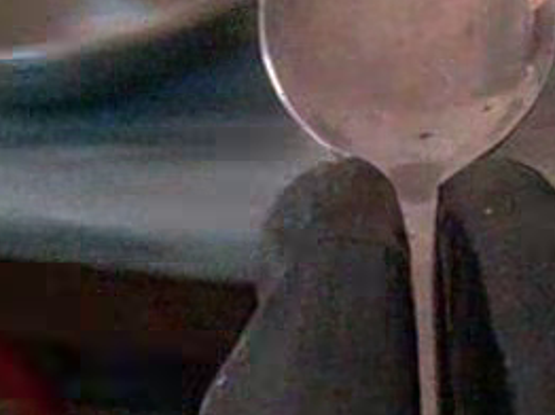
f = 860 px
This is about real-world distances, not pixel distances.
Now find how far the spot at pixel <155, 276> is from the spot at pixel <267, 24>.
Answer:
4.6 inches
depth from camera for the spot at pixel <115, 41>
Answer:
9.5 inches
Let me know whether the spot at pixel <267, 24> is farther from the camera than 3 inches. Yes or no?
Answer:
Yes
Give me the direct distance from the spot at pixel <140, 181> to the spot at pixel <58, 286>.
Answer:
1.4 inches
